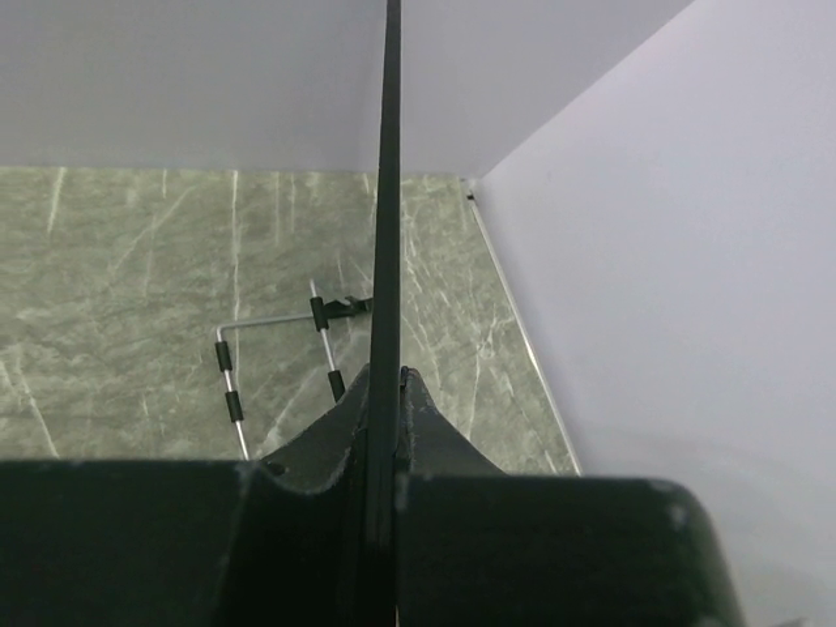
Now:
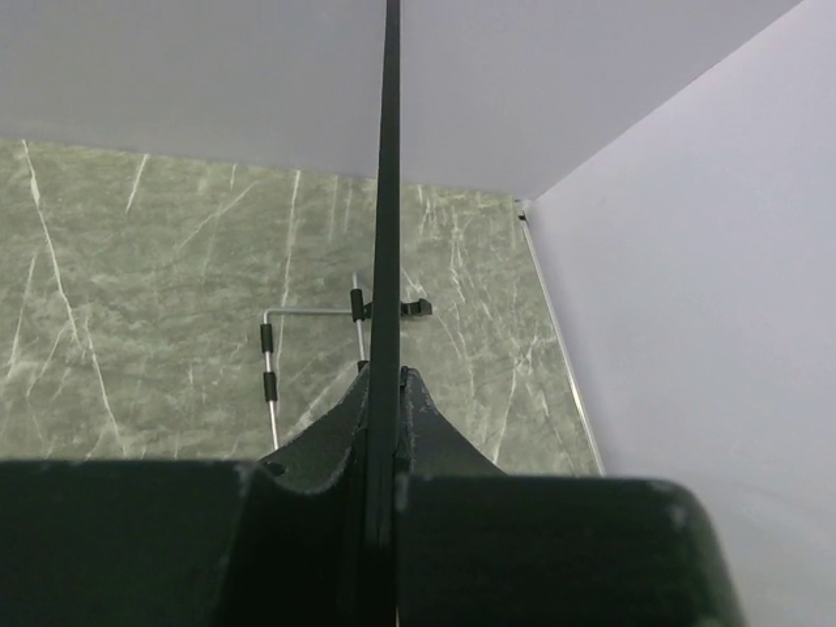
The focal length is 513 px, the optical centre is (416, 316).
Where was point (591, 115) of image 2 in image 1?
[533, 92]
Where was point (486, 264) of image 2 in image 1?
[439, 250]
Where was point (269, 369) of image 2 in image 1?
[231, 387]
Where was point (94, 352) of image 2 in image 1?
[32, 396]
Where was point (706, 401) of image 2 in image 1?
[662, 368]
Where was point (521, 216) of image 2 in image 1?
[469, 195]
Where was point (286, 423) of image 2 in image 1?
[254, 442]
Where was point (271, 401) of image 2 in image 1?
[237, 421]
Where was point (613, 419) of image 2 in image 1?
[575, 391]
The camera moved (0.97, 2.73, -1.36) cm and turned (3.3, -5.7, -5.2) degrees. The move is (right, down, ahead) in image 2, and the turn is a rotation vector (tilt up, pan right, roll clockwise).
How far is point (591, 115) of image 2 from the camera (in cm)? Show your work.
Same point in image 1: (533, 92)
Lens distortion: small
Without the rotation = (533, 92) rotated by (-3.3, 5.7, 5.2) degrees = (604, 134)
Shift in y = 134 - 115 = 19 px
Pixels from centre = 134 - 316 = -182 px
Depth = (focal length × move down - pixels from centre × move ahead) / shift = (513 × 2.73 - (-182) × (-1.36)) / 19 = (1400.49 - 247.52) / 19 = 1152.97 / 19 = 60.7 cm
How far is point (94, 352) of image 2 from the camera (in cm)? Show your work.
Same point in image 1: (32, 396)
Lens distortion: small
Without the rotation = (32, 396) rotated by (-3.3, 5.7, 5.2) degrees = (97, 389)
Shift in y = 389 - 352 = 37 px
Pixels from centre = 389 - 316 = 73 px
Depth = (focal length × move down - pixels from centre × move ahead) / shift = (513 × 2.73 - 73 × (-1.36)) / 37 = (1400.49 - (-99.28)) / 37 = 1499.77 / 37 = 40.5 cm
